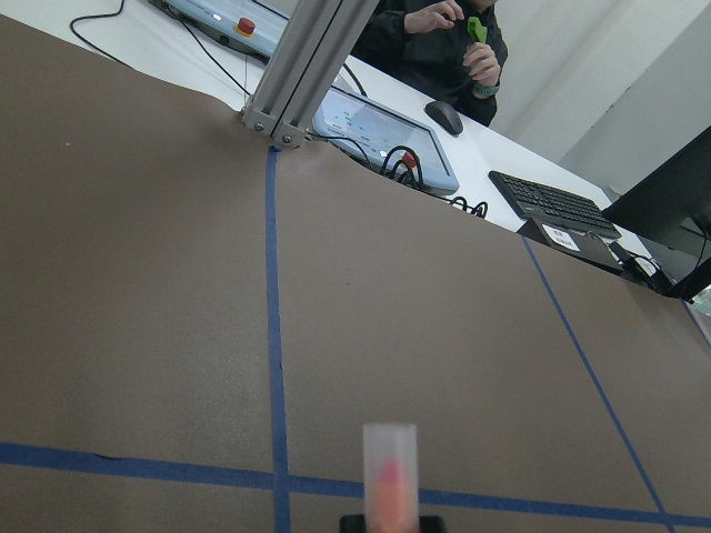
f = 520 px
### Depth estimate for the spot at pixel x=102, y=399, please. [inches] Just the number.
11.2

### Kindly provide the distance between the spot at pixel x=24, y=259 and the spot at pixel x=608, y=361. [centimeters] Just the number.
61.4

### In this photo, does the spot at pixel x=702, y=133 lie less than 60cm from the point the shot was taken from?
no

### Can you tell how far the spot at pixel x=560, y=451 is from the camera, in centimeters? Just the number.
46.7

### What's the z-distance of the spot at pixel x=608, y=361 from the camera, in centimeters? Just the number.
63.1

